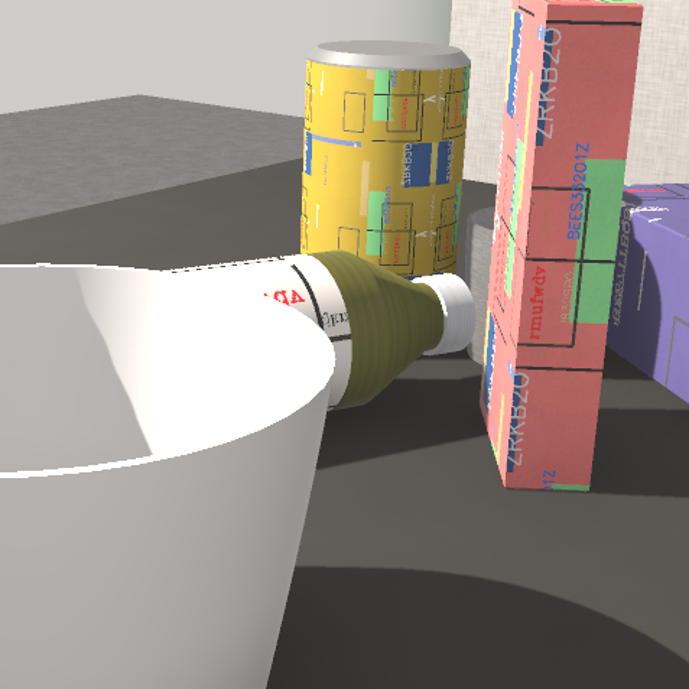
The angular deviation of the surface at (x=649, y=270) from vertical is 0 deg.
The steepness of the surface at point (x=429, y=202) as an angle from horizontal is 90 deg.
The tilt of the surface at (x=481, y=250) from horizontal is 89 deg.
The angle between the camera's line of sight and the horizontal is 19 deg.
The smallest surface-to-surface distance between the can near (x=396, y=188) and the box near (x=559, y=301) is 56 millimetres.
